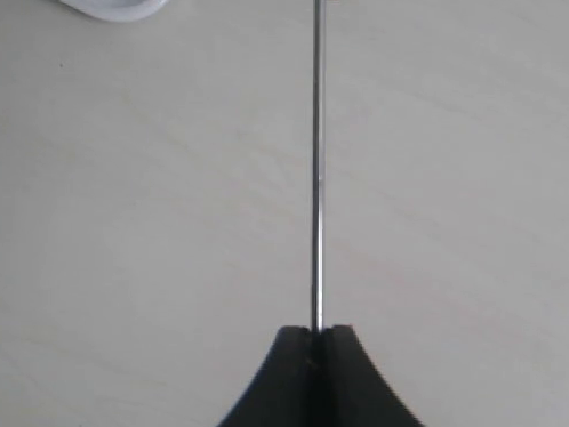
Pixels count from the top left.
The camera sees the point at (127, 226) at a depth of 11.3 inches.
Given the point at (347, 369) and the point at (350, 170), the farther one from the lens is the point at (350, 170).
The range from the camera to the point at (82, 125) is 11.5 inches.
The scene depth at the point at (1, 203) is 11.5 inches.
